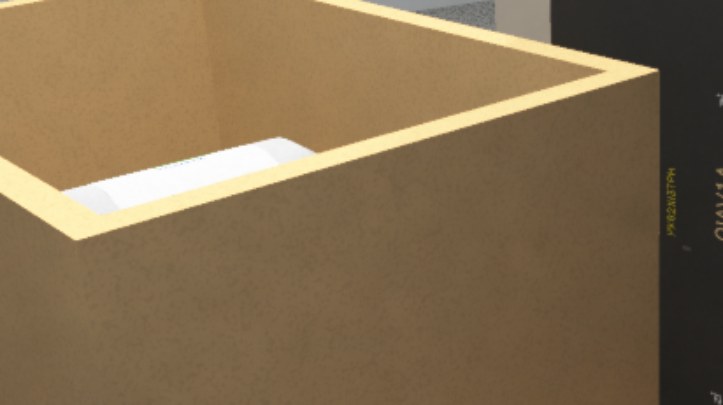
**Question:** Estimate the camera's range to the spot at pixel column 460, row 321. Use inches. Leave out the unit.
**Answer:** 15.8

**Question:** I want to know how far the spot at pixel column 715, row 370 is from the camera. Use inches. Leave out the unit.
**Answer:** 19.9

**Question:** Estimate depth: the spot at pixel column 555, row 291. Use inches. Leave out the unit.
**Answer:** 16.6

**Question:** Which one is deeper in the image, the spot at pixel column 671, row 228 or the spot at pixel column 192, row 81?
**Answer:** spot at pixel column 192, row 81

